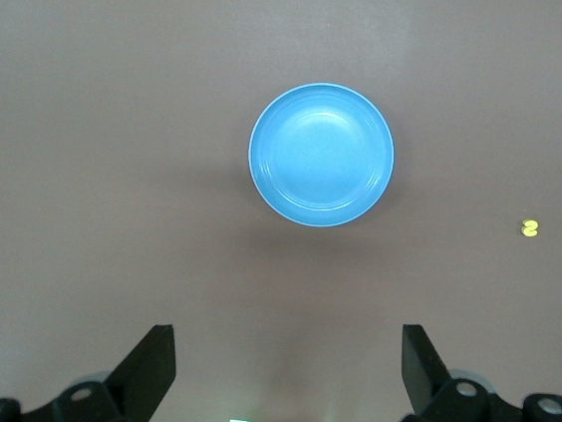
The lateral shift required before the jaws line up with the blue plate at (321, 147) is 2cm right.
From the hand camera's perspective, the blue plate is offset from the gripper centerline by 8cm up.
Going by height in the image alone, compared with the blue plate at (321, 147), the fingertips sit lower.
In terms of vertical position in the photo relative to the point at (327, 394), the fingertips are further up.
